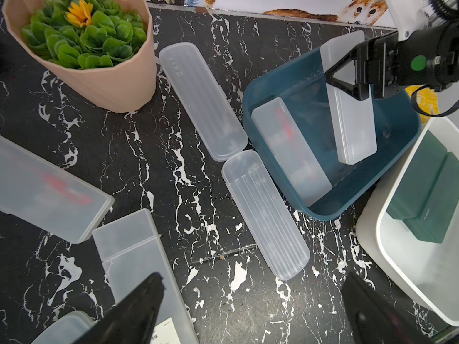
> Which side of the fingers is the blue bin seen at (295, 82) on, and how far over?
8.3 centimetres right
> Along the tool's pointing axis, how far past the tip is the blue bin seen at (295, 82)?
Around 37.3 centimetres
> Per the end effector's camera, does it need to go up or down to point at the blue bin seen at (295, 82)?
Up
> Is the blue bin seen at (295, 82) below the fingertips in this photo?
No
